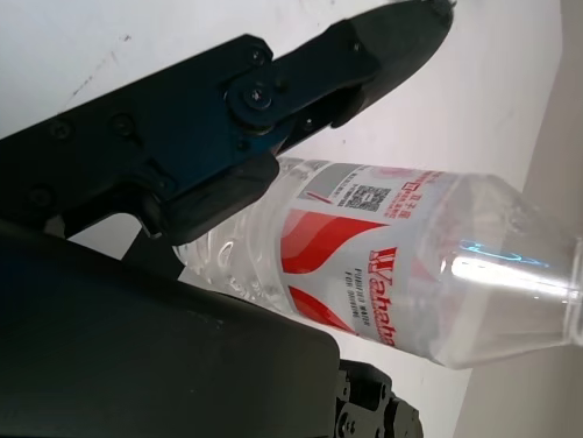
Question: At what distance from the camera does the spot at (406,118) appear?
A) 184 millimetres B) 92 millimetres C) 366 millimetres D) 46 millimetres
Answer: C) 366 millimetres

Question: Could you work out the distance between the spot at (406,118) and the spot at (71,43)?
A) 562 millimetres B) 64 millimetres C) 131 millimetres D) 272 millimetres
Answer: D) 272 millimetres

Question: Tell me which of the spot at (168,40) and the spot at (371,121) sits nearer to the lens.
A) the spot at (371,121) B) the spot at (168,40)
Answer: B) the spot at (168,40)

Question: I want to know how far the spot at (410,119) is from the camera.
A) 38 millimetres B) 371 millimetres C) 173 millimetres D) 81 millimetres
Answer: B) 371 millimetres

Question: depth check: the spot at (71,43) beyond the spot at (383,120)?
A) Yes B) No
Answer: B) No

